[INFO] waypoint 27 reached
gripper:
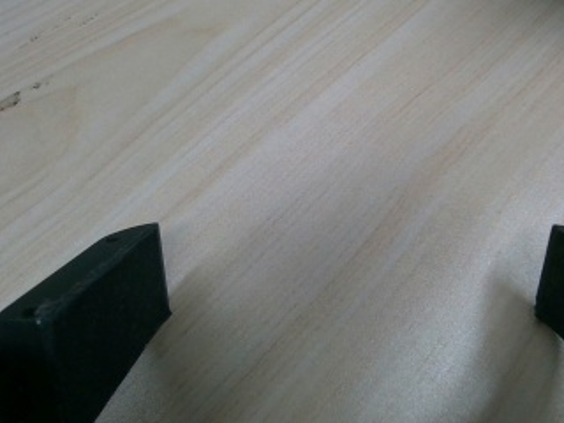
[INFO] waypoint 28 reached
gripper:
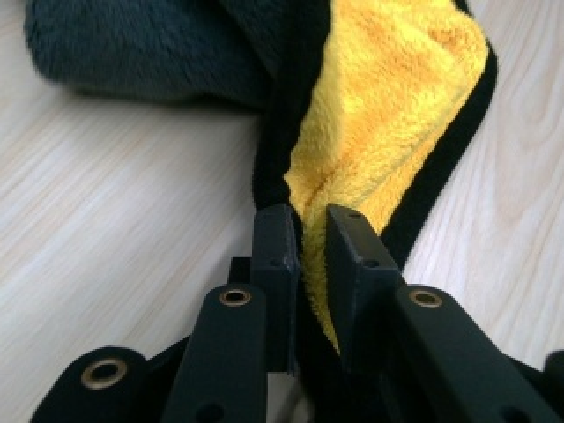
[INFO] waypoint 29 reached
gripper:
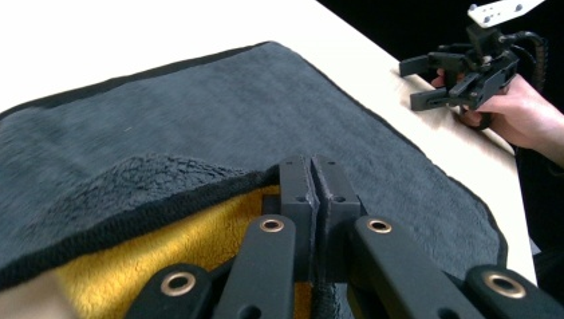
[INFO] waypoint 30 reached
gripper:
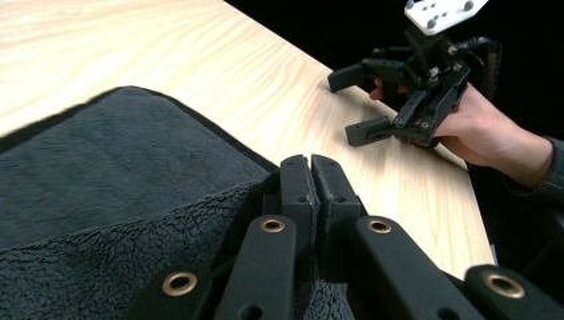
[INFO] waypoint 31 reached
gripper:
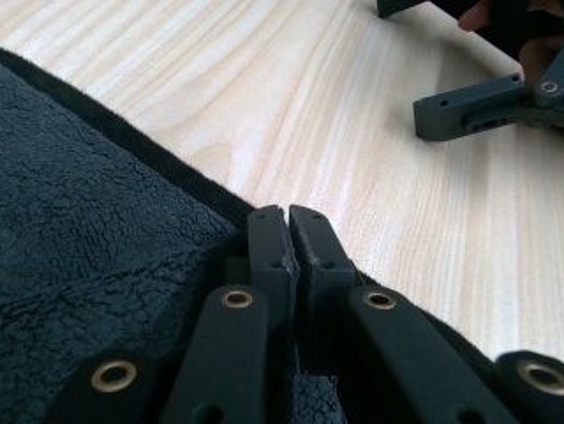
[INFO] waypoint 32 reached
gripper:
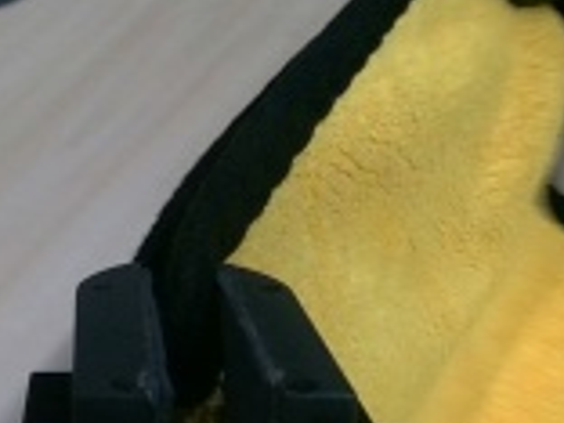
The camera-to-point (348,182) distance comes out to 165mm.
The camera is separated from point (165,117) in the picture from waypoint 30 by 200mm.
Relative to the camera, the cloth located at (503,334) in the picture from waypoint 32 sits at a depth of 239mm.
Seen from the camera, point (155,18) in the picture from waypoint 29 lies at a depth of 265mm.
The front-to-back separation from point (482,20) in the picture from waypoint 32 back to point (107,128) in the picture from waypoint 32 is 76mm.
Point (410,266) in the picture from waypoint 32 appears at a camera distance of 191mm.
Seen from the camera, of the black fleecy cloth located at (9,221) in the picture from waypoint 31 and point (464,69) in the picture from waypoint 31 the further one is point (464,69) in the picture from waypoint 31.
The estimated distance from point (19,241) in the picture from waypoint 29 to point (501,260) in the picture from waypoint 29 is 314mm.
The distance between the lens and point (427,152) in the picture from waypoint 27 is 116mm.
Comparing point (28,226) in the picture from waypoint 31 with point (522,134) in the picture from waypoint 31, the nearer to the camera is point (28,226) in the picture from waypoint 31.
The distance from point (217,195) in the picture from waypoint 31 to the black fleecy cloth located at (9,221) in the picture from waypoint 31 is 58mm.
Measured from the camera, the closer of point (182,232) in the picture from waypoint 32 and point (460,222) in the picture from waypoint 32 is point (182,232) in the picture from waypoint 32.
